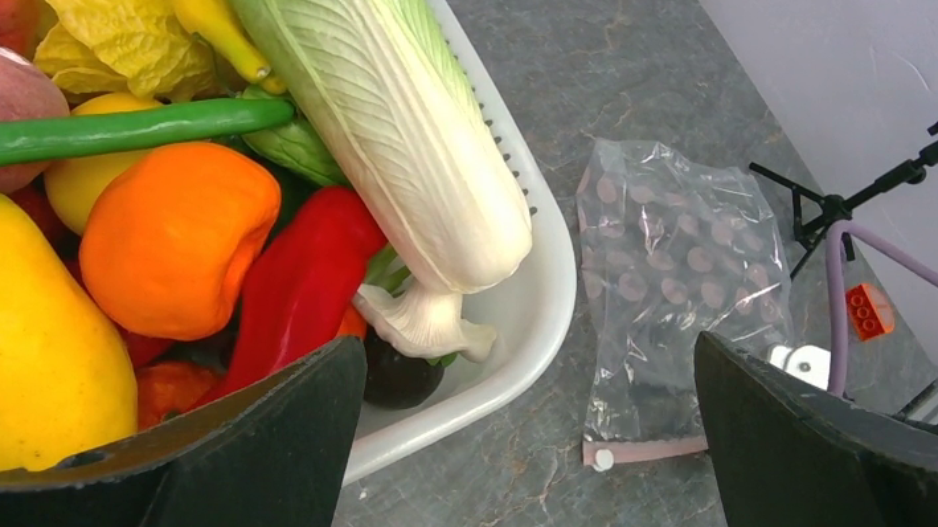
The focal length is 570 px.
Query: Measured horizontally, which is nearer the right border of the photo: the pebbly yellow fruit near 48,366 or the glossy red pepper near 304,276?
(a) the pebbly yellow fruit (b) the glossy red pepper
Result: b
Query: When shrinking the frame from the left edge only, which survives the crop longest, the pebbly yellow fruit near 48,366 or the glossy red pepper near 304,276?
(a) the pebbly yellow fruit (b) the glossy red pepper
Result: b
